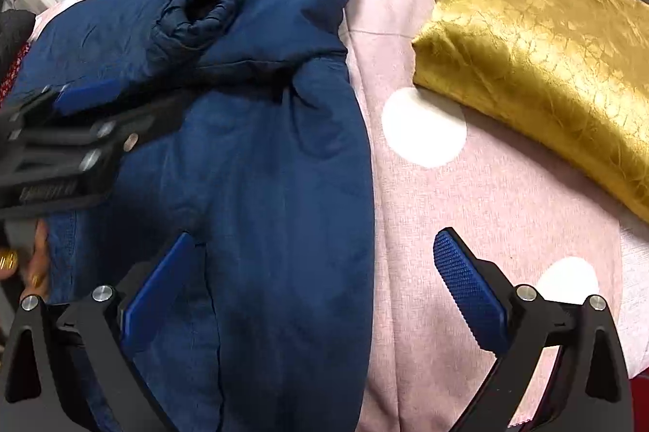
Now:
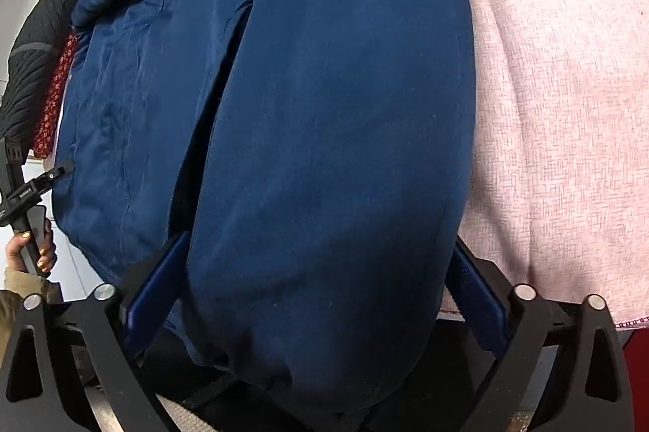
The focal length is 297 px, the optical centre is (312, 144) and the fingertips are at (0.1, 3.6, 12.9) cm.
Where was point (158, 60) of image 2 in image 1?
[101, 228]
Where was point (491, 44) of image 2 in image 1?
[382, 291]
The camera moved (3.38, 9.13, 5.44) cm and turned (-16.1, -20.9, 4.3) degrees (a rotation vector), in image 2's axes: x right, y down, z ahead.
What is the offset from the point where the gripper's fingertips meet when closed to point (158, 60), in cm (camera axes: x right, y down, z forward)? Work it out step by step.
In image 1: (101, 228)
Lens distortion: too large to triangulate
Estimated depth ≈ 21.2 cm
Right of the camera ≈ -12.5 cm
Down from the camera ≈ -6.8 cm
Offset = (right, down, depth) - fingertips = (-12.5, -6.8, 21.2) - (0.1, 3.6, 12.9) = (-12.6, -10.4, 8.3) cm
If I closed now, would that point be between the fingertips? no
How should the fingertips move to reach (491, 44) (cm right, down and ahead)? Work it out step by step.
In image 1: (382, 291)
Lens distortion: too large to triangulate
Estimated depth ≈ 11.5 cm
Right of the camera ≈ 8.4 cm
Down from the camera ≈ -4.7 cm
Offset = (right, down, depth) - fingertips = (8.4, -4.7, 11.5) - (0.1, 3.6, 12.9) = (8.3, -8.3, -1.4) cm
If I closed now, would that point be between the fingertips? no
